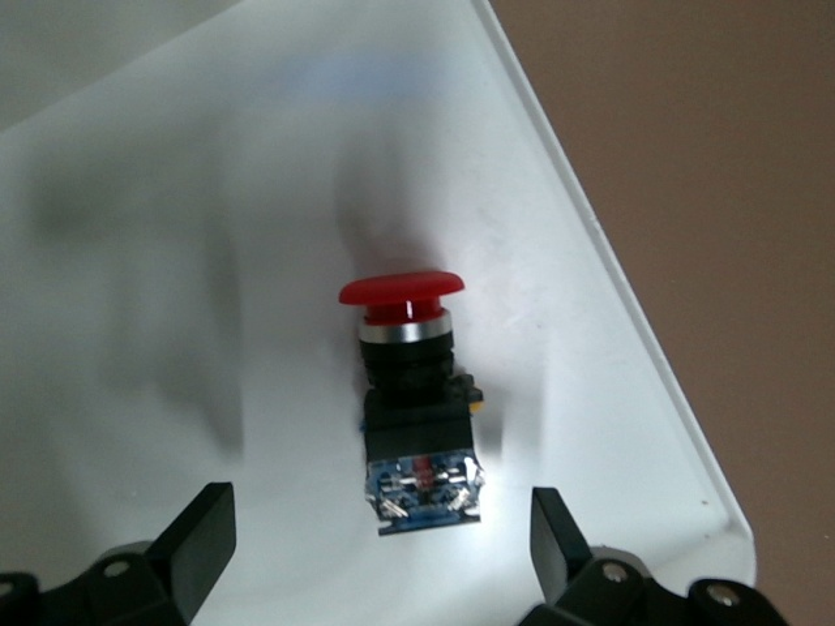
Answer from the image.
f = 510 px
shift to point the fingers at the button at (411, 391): Right by 0.8 cm; up by 3.6 cm
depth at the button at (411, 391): 15.9 cm
